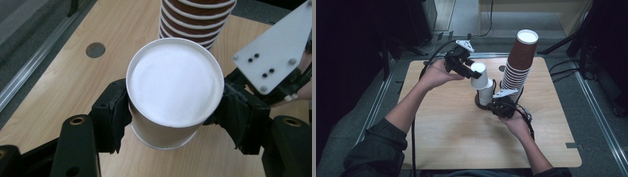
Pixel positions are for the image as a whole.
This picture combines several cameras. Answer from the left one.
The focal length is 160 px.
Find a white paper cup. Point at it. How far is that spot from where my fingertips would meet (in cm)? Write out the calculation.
Where the fingertips would meet: pixel (169, 99), depth: about 11.4 cm
White paper cup: pixel (173, 91), depth: about 8.8 cm
Ahead = object depth - fingertip depth = 8.8 - 11.4 = -2.6 cm
Right of the fingertips: about 0.0 cm
Down from the fingertips: about -0.6 cm
Total distance = sqrt(ahead^2 + right^2 + down^2) = sqrt((-2.6)^2 + 0.0^2 + (-0.6)^2) = 2.7 cm
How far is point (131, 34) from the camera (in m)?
0.43
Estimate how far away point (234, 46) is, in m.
0.41
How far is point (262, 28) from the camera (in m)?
0.44
